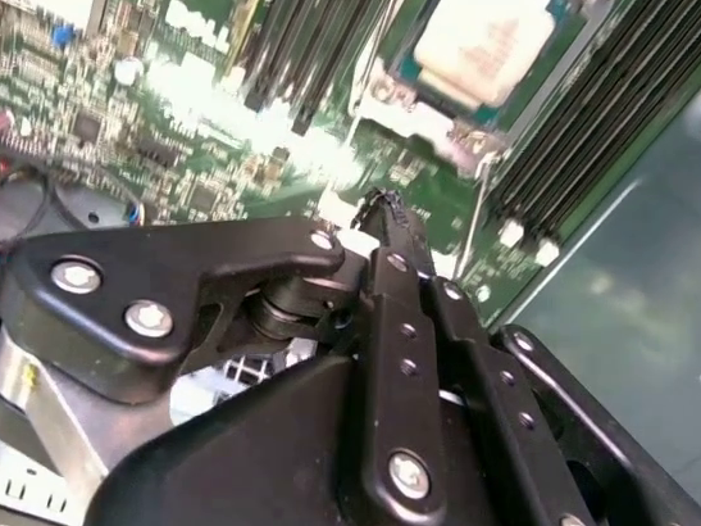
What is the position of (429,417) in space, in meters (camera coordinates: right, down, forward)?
(0.012, 0.023, 0.076)

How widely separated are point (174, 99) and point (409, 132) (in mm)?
102

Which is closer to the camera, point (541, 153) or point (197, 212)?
point (541, 153)

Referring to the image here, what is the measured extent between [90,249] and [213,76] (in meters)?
0.157

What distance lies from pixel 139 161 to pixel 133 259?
17.1cm

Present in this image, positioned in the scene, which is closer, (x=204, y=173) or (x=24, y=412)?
(x=24, y=412)

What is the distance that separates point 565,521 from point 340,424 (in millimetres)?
34

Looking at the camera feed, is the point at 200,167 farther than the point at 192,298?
Yes

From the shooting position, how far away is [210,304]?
0.100m

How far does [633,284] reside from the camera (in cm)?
19.8

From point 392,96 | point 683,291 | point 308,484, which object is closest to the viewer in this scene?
point 308,484

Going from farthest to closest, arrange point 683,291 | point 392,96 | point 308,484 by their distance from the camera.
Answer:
point 392,96 → point 683,291 → point 308,484

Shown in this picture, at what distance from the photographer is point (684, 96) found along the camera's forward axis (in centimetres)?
20.9

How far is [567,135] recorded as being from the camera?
21.6 cm

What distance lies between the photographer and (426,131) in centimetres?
21.3

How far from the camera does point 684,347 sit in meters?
0.164

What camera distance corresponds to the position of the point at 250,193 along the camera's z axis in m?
0.241

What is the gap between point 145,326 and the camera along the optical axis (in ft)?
0.231

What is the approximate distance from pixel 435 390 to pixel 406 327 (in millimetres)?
17

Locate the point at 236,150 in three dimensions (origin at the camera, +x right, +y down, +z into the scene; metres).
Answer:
(-0.052, -0.051, 0.230)

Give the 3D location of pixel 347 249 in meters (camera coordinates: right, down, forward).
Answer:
(-0.001, -0.003, 0.129)

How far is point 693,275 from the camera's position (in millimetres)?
174

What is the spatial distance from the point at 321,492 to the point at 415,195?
187 mm
